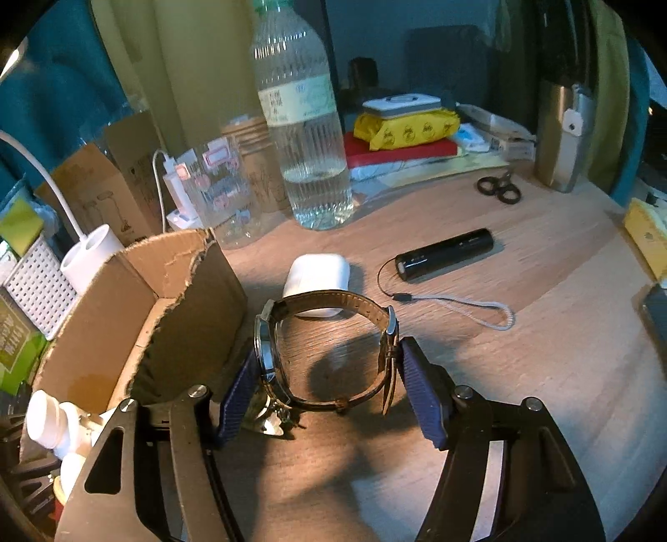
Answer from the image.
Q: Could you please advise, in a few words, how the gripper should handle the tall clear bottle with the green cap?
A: Grip gently and keep upright.
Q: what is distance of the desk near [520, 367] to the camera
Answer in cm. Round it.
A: 12
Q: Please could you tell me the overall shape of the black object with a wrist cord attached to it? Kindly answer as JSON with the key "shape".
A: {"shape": "cylindrical"}
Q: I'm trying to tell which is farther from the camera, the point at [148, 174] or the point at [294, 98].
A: point at [148, 174]
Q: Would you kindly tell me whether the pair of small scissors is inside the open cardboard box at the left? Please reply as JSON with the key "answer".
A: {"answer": "no"}
